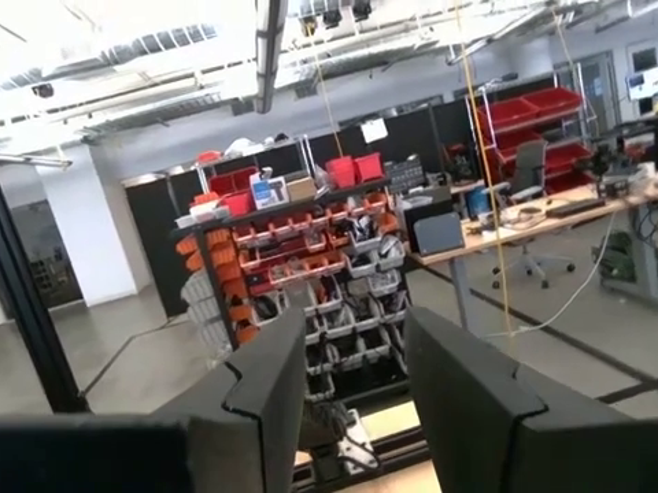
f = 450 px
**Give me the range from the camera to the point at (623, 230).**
3.09m

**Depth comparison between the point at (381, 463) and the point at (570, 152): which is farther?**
the point at (570, 152)

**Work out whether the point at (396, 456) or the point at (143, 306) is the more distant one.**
the point at (143, 306)

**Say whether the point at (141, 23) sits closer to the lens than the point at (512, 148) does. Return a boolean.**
true

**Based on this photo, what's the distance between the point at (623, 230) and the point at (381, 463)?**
3.06m

